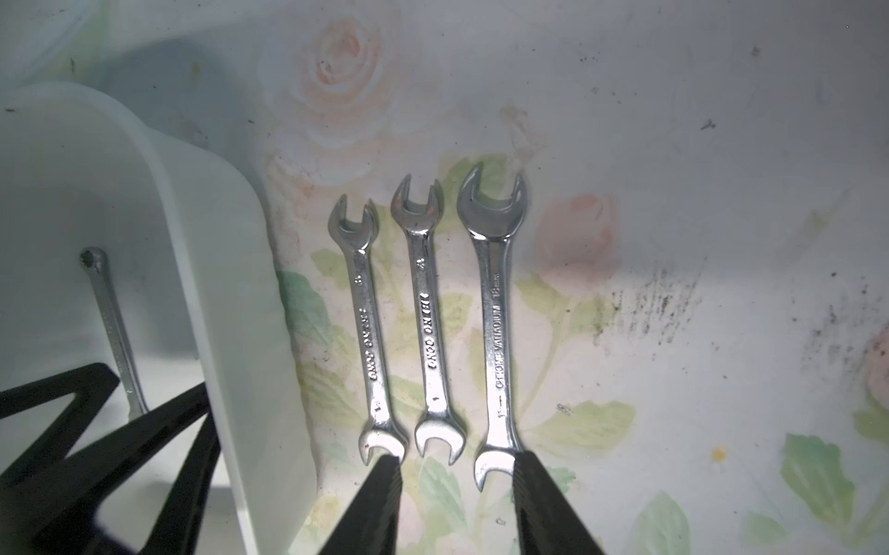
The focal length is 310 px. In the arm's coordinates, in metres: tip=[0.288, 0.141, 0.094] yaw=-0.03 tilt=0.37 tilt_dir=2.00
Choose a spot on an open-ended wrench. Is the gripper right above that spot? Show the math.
Open-ended wrench: pixel (492, 222)
Going straight down, the gripper lands at: (474, 361)
Gap right in the image ≈ 0.008 m
Gap up in the image ≈ 0.072 m
Image right, in the arm's axes = (cos(yaw), sin(yaw)) = (cos(-0.03), sin(-0.03)) = (1.000, -0.030)
Image up, in the arm's axes = (-sin(yaw), cos(yaw)) = (0.030, 1.000)
Move = gap right × image right + gap up × image up = 0.008 × (1.000, -0.030) + 0.072 × (0.030, 1.000) = (0.010, 0.072) m
New position = tip + move = (0.288, 0.141) + (0.010, 0.072) = (0.298, 0.213) m
Distance to move = √(0.010² + 0.072²) = 0.073 m
Lined up (within 0.02 m)? 0.073 ≥ 0.02, so no
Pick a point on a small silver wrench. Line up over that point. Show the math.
Small silver wrench: pixel (94, 259)
Going straight down, the gripper lands at: (474, 361)
Gap right in the image ≈ -0.250 m
Gap up in the image ≈ 0.050 m
Image right, in the arm's axes = (cos(yaw), sin(yaw)) = (cos(-0.03), sin(-0.03)) = (1.000, -0.030)
Image up, in the arm's axes = (-sin(yaw), cos(yaw)) = (0.030, 1.000)
Move = gap right × image right + gap up × image up = -0.250 × (1.000, -0.030) + 0.050 × (0.030, 1.000) = (-0.248, 0.058) m
New position = tip + move = (0.288, 0.141) + (-0.248, 0.058) = (0.040, 0.199) m
Distance to move = √((-0.248)² + 0.058²) = 0.255 m
Lined up before moving (within 0.02 m)? 0.255 ≥ 0.02, so no
